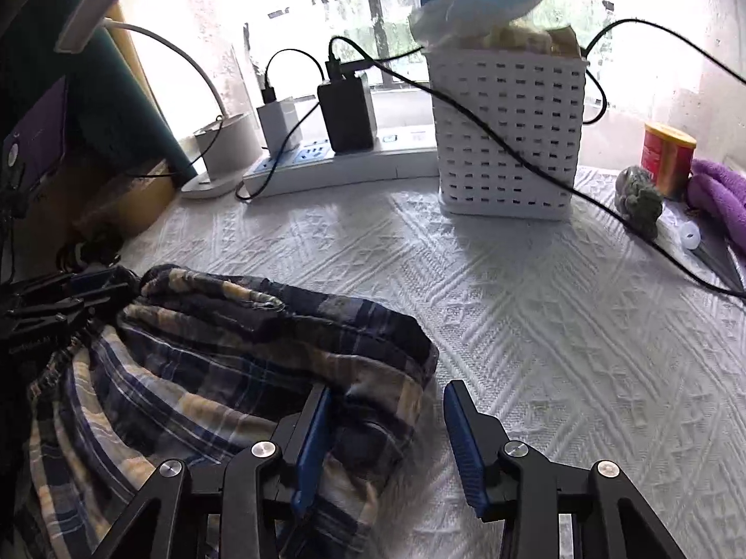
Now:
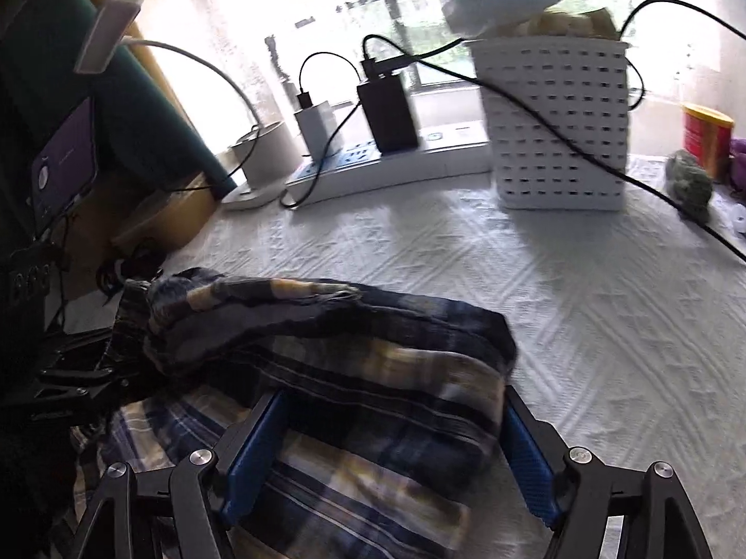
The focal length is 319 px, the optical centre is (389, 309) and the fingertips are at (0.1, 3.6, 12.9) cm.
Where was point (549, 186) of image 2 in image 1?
[492, 194]
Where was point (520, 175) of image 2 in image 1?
[465, 182]
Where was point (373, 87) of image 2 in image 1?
[333, 88]
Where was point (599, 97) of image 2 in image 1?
[551, 112]
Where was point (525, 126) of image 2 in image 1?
[472, 136]
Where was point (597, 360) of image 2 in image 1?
[522, 363]
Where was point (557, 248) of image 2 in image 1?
[494, 254]
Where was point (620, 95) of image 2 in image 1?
[572, 111]
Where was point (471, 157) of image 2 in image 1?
[423, 161]
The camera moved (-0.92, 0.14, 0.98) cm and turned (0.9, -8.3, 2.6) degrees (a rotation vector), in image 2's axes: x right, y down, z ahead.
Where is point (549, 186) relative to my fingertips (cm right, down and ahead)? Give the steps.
Same point in image 1: (492, 194)
Lens distortion: too large to triangulate
Estimated depth ≈ 17.2 cm
Right of the camera ≈ 10.1 cm
Down from the camera ≈ -7.7 cm
Offset = (right, down, depth) - fingertips = (10.1, -7.7, 17.2) - (0.1, 3.6, 12.9) = (10.0, -11.3, 4.3) cm
Would the fingertips close on that exact spot? no
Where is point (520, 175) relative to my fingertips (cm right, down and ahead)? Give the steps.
Same point in image 1: (465, 182)
Lens distortion: too large to triangulate
Estimated depth ≈ 17.4 cm
Right of the camera ≈ 8.2 cm
Down from the camera ≈ -8.4 cm
Offset = (right, down, depth) - fingertips = (8.2, -8.4, 17.4) - (0.1, 3.6, 12.9) = (8.1, -12.0, 4.5) cm
Would the fingertips close on that exact spot? no
